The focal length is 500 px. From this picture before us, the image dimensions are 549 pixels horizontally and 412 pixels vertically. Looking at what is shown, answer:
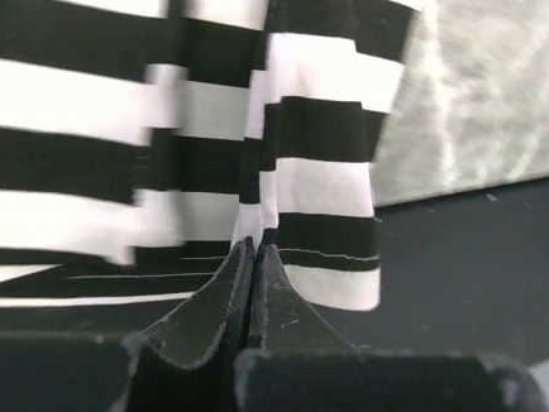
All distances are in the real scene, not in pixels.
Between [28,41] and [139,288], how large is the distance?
8.8 cm

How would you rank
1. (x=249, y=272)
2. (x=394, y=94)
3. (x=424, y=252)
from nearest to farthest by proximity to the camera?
(x=249, y=272)
(x=394, y=94)
(x=424, y=252)

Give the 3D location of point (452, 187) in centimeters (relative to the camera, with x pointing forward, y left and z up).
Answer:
(22.6, -8.2, 0.8)

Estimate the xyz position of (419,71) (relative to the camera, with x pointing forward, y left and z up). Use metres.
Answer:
(0.199, -0.059, 0.055)

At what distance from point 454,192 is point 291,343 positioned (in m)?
0.17

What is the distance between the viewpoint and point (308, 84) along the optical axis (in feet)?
0.55

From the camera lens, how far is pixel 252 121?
0.17 metres

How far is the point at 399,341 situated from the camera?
24.0 centimetres

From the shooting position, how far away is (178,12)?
15.3 cm

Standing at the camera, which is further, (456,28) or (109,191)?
(456,28)

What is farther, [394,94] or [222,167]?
[394,94]

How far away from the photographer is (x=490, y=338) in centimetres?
26.8

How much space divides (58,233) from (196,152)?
52 millimetres

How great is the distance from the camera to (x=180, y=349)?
0.237 ft

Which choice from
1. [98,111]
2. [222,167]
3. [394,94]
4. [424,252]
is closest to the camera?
[98,111]

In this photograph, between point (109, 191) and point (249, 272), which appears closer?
point (249, 272)

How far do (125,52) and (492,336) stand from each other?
23.5 centimetres

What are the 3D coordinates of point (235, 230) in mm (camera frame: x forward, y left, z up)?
(184, 14, -9)

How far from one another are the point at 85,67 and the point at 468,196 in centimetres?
17.4

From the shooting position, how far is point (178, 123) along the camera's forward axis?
0.541ft

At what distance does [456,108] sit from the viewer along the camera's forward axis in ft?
0.70

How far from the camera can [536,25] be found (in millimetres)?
216

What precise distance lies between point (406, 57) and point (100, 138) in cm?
12.0
